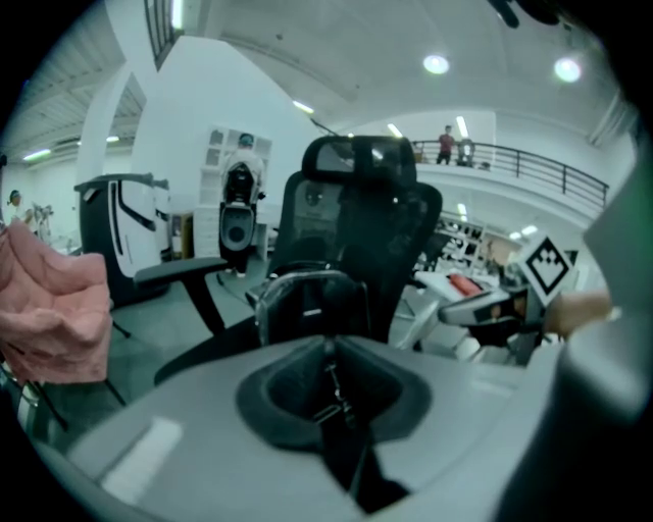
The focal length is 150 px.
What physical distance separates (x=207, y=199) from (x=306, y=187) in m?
2.14

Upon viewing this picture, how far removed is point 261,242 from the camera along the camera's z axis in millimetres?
2320

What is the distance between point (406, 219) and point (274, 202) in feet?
8.44

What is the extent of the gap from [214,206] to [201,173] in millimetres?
518

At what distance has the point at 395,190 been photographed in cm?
40.7

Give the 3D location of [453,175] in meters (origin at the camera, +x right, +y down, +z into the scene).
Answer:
(3.196, -2.171, 2.974)

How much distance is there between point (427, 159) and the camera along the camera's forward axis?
3.72 m

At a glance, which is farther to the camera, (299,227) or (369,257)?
(299,227)

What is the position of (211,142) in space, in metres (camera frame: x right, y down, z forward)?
(-1.586, -1.621, 1.477)

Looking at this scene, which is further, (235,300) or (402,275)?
(235,300)

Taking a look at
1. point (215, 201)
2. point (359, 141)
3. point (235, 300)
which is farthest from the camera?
point (215, 201)

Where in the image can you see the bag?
[311,305]

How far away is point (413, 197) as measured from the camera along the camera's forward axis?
392 mm

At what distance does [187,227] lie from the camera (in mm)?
1476

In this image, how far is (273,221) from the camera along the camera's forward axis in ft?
7.68

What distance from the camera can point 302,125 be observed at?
2296mm

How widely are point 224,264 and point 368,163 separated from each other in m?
0.52

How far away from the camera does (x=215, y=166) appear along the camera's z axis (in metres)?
1.66
